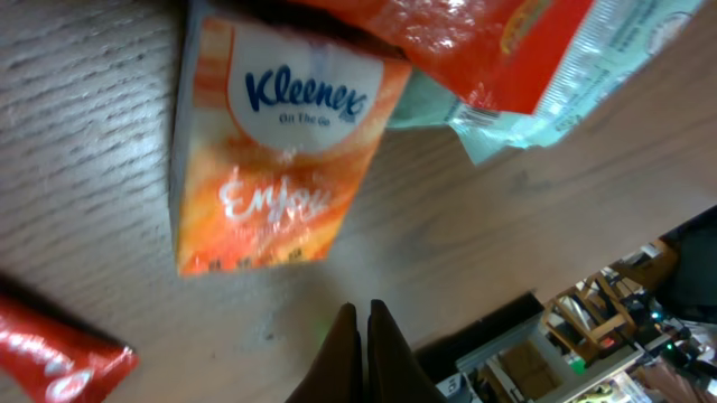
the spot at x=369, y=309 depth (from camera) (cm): 23.2
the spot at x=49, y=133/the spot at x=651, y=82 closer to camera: spot at x=49, y=133
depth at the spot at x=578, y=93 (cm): 11.9
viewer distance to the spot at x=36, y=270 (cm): 11.4
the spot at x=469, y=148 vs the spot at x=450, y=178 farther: spot at x=450, y=178
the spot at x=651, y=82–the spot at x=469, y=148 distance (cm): 13.8
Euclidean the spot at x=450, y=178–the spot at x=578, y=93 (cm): 6.8
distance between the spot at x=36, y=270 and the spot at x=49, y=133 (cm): 5.2
